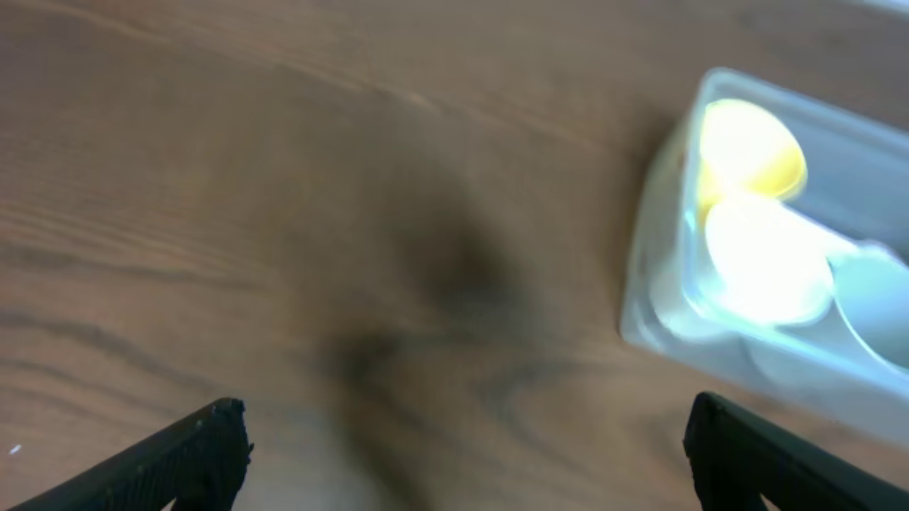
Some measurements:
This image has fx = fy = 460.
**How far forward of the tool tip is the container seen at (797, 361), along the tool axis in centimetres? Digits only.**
13.2

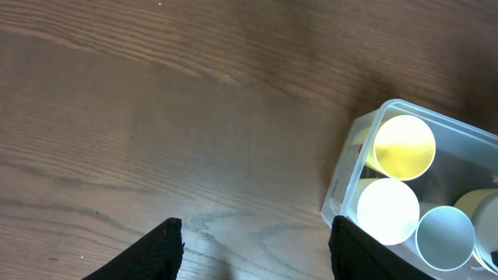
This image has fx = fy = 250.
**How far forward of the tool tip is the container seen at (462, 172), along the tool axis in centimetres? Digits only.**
25.8

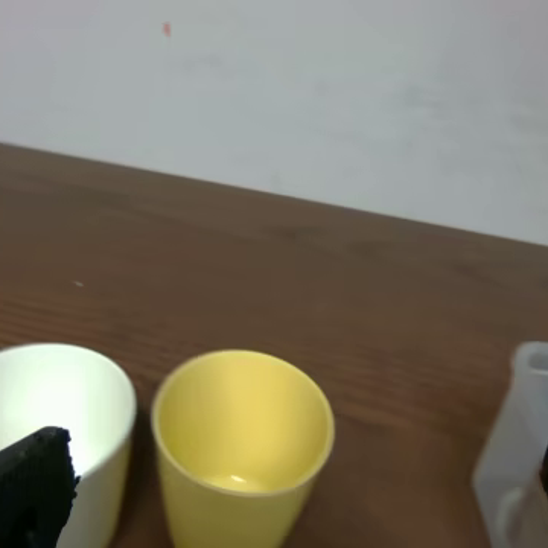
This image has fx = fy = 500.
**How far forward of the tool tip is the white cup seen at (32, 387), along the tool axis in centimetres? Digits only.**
10.8

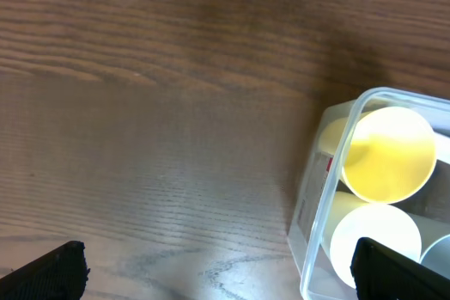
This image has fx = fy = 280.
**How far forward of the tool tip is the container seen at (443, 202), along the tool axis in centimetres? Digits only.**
18.9

